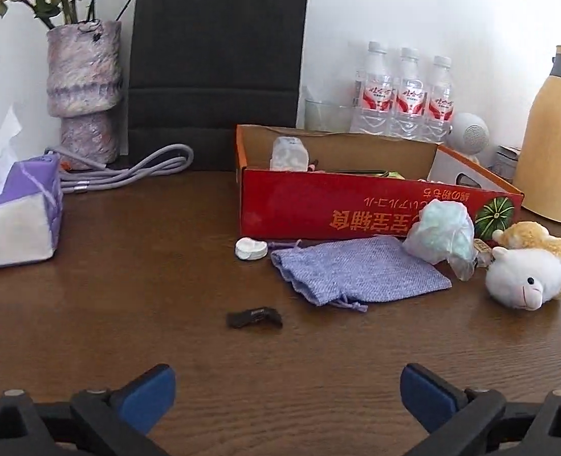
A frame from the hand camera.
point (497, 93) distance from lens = 67.1 centimeters
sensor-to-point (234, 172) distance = 56.8 centimeters
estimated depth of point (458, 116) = 64.8 centimeters
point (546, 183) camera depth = 53.3 centimeters
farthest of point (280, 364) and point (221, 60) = point (221, 60)
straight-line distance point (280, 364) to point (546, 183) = 57.4 centimeters
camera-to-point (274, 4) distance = 48.4 centimeters
